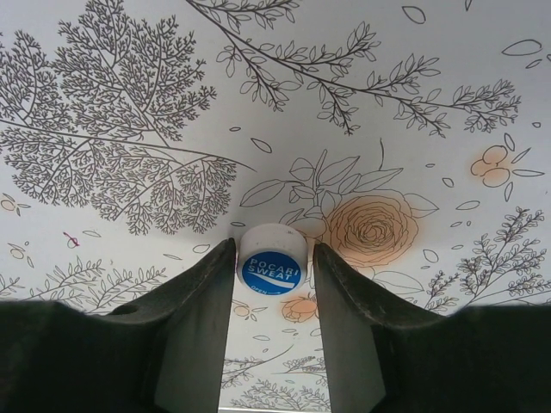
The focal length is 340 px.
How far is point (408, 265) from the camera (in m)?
0.152
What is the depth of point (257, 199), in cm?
13.7
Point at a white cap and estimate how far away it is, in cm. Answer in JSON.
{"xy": [272, 260], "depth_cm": 13.4}
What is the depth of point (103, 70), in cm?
11.2
